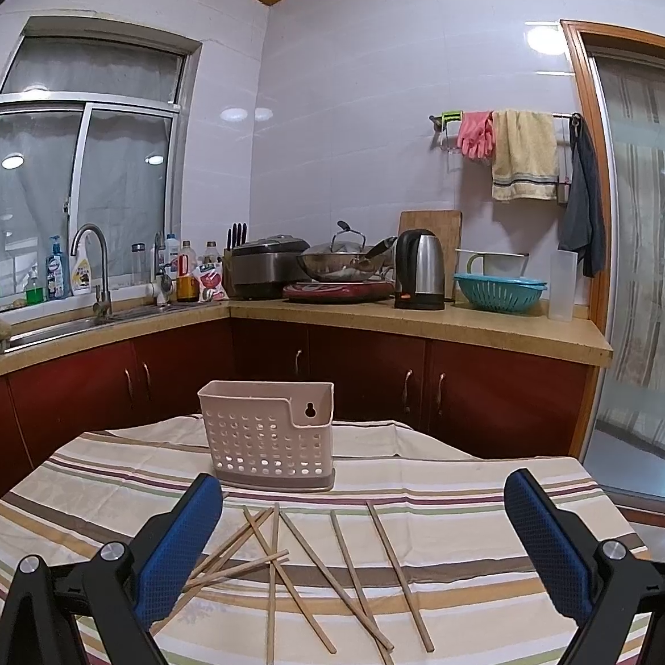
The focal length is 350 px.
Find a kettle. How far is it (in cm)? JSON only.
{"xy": [418, 248], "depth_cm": 90.1}
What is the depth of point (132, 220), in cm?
134.3
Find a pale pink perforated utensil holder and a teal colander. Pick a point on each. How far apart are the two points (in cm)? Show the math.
Pale pink perforated utensil holder: at (269, 433), depth: about 45.0 cm
Teal colander: at (487, 292), depth: about 95.9 cm
Offset in the image plane: about 59.4 cm
Depth offset = 95.9 - 45.0 = 50.9 cm
Straight-line distance = sqrt(offset in the image plane^2 + depth offset^2) = sqrt(59.4^2 + 50.9^2) = 78.2 cm
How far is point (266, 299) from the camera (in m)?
1.252
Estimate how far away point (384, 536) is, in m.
0.391
